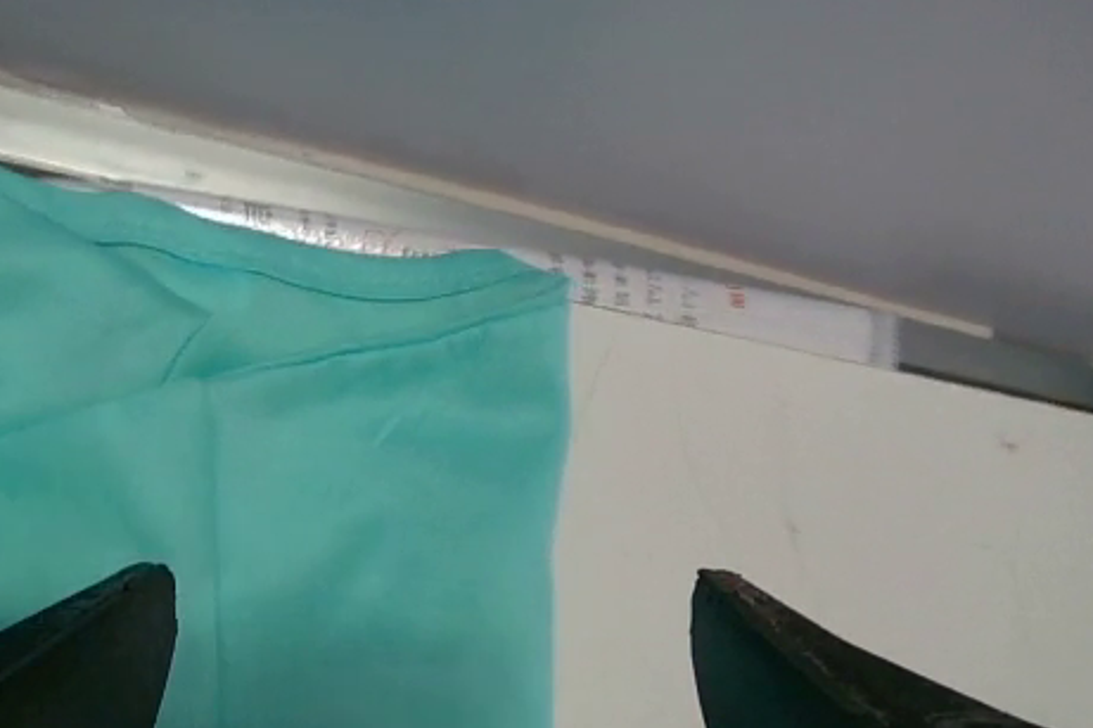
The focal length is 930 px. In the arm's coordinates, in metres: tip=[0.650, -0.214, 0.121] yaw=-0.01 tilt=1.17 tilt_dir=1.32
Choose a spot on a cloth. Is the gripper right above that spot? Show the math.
Cloth: at (8, 387)
Going straight down, the gripper lands at: (250, 629)
Gap right in the image ≈ -0.063 m
Gap up in the image ≈ 0.055 m
Image right, in the arm's axes = (cos(yaw), sin(yaw)) = (cos(-0.01), sin(-0.01)) = (1.000, -0.010)
Image up, in the arm's axes = (-sin(yaw), cos(yaw)) = (0.010, 1.000)
Move = gap right · image right + gap up · image up = -0.063 · (1.000, -0.010) + 0.055 · (0.010, 1.000) = (-0.062, 0.056) m
New position = tip + move = (0.650, -0.214) + (-0.062, 0.056) = (0.588, -0.158) m
Distance to move = √((-0.062)² + 0.056²) = 0.084 m
Lined up (within 0.02 m)? 0.084 ≥ 0.02, so no
